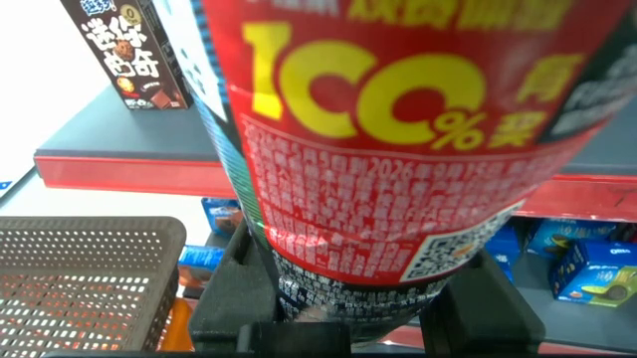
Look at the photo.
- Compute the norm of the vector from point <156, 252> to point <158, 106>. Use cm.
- about 17.4 cm
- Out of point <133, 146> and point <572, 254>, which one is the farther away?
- point <572, 254>
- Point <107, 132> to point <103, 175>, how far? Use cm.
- about 5.1 cm
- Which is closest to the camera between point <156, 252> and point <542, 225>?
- point <156, 252>
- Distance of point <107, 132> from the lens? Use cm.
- about 37.9 cm
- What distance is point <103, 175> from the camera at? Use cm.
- about 37.2 cm
